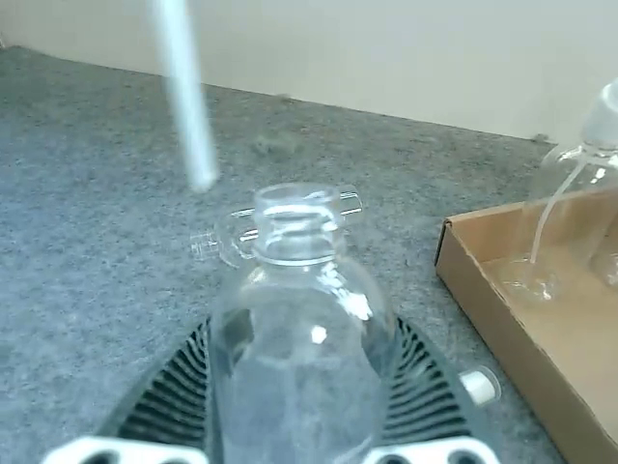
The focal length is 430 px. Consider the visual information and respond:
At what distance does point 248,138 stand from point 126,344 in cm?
23.6

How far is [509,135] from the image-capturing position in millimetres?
426

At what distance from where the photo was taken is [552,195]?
0.788 feet

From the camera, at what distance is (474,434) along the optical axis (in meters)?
0.078

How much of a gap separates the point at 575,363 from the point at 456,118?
0.273 m

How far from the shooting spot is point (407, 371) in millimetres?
97

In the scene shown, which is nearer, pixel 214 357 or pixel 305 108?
pixel 214 357

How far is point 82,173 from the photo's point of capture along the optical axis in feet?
1.213

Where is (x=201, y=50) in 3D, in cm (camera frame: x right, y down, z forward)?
(-13.4, -20.4, 49.1)

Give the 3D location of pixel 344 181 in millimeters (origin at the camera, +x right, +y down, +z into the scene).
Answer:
(20, -43, 366)

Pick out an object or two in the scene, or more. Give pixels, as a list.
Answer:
- clear bottle [294, 319]

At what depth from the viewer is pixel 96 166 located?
378mm

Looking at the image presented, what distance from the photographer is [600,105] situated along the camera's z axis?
19.5 centimetres

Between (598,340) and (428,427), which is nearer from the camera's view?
(428,427)

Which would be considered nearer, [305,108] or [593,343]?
[593,343]

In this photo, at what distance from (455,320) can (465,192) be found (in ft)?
0.439

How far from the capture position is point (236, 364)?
96mm

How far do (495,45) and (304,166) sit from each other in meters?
0.198
